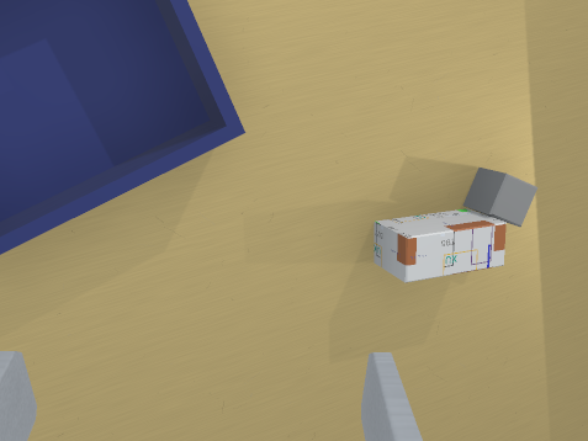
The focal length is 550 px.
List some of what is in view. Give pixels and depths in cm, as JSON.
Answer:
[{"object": "cube", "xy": [501, 196], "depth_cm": 33.8}, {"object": "tray", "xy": [32, 72], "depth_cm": 25.1}, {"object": "box", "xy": [439, 244], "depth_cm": 31.8}]

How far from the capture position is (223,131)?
254 millimetres

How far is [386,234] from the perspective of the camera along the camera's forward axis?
0.33 meters

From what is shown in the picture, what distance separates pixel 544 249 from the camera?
39.8cm

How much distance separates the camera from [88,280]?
0.945ft

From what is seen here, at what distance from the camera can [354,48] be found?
1.016 ft

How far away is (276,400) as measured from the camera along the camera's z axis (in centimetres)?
34.9

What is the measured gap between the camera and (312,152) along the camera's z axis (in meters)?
0.32

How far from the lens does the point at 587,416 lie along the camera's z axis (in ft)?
1.50

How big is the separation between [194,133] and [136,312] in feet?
0.35

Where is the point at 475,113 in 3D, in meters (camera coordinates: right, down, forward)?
(0.114, -0.068, 0.349)

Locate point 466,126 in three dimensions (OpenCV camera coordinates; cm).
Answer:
(10.9, -6.0, 34.9)

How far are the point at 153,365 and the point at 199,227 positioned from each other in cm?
8.5
